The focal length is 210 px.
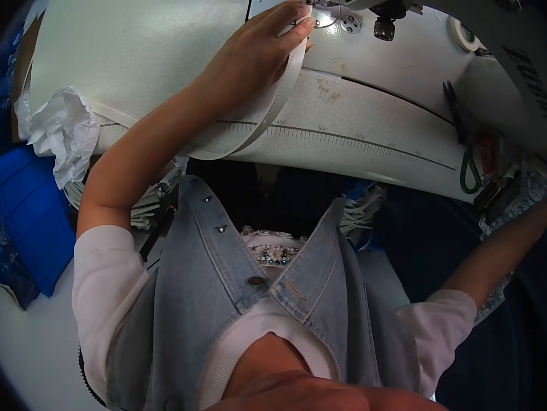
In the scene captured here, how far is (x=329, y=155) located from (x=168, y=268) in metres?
0.234

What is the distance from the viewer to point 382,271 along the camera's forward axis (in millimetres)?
1037

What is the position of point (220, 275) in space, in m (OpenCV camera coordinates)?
(-0.056, 0.074, 0.209)

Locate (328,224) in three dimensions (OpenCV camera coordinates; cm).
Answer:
(7.7, 2.6, 28.4)

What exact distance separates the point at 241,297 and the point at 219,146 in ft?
0.570

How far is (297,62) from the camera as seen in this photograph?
166 mm

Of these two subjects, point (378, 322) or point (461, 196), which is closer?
point (378, 322)

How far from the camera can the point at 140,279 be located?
184 mm

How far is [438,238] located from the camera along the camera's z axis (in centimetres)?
65.1

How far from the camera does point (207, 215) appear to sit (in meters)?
0.297

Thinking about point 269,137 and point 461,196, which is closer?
point 269,137

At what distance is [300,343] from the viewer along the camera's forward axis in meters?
0.182

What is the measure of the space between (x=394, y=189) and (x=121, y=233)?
1.011 metres

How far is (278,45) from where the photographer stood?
13.8cm

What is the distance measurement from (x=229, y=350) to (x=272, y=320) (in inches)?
2.43

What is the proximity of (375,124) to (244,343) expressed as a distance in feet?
0.952

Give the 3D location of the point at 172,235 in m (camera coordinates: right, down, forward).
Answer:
(-0.143, 0.042, 0.270)

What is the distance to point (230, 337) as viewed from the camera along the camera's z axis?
17.6cm

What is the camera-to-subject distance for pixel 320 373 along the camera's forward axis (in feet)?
0.490

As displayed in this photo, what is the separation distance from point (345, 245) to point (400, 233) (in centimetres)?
74.6
